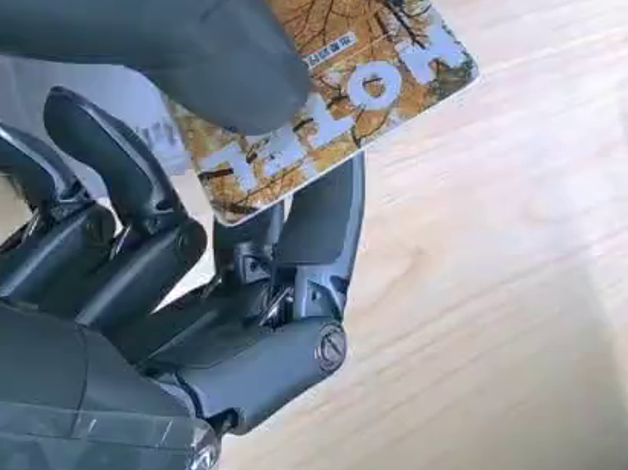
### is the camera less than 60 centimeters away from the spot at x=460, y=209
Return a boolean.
True

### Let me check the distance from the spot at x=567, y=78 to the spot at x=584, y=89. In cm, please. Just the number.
1.6

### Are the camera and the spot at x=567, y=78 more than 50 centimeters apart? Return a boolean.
False

